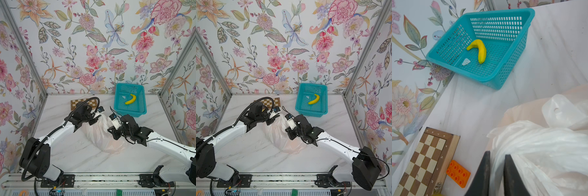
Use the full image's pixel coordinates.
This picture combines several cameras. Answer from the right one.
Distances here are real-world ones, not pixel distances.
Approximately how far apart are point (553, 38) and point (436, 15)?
1.508ft

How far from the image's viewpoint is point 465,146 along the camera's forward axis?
1.055 feet

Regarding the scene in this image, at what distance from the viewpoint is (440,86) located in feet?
1.679

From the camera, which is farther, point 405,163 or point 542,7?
point 542,7

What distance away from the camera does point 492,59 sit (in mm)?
436

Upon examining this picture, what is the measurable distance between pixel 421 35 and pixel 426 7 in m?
0.097

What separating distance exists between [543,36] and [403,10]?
48.0 cm

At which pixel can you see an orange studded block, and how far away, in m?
(458, 173), 0.282 m

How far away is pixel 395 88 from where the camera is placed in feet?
1.283

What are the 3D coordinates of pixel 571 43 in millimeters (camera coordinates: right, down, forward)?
(257, -163, 328)

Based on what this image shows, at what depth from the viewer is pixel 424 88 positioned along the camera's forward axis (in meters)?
0.464

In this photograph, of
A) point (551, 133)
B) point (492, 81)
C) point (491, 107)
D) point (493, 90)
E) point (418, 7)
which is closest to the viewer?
point (551, 133)

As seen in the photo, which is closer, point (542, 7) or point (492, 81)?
point (492, 81)

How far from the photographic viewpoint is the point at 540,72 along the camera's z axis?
0.327m

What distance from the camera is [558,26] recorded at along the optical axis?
38.1 cm

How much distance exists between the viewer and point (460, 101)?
0.410 m

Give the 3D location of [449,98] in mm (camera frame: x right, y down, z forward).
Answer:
(-158, 0, 443)

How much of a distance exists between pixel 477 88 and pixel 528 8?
0.925 ft
